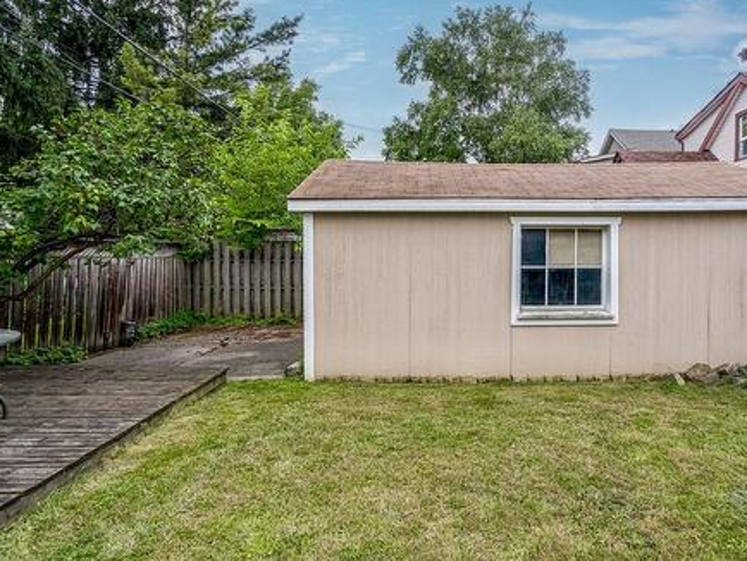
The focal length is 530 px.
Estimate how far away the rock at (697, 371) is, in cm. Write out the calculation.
Edge pixels: (682, 373), (717, 376)
Real span ≈ 40.3 cm
Span in pixels = √((717 − 682)² + (376 − 373)²) = 35 px
Depth = focal length × real span ÷ span in pixels = 530 × 40.3 ÷ 35 = 610.3 cm
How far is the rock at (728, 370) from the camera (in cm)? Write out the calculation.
Edge pixels: (716, 369), (738, 367)
Real span ≈ 25.8 cm
Span in pixels = √((738 − 716)² + (369 − 367)²) = 22 px
Depth = focal length × real span ÷ span in pixels = 530 × 25.8 ÷ 22 = 621.5 cm
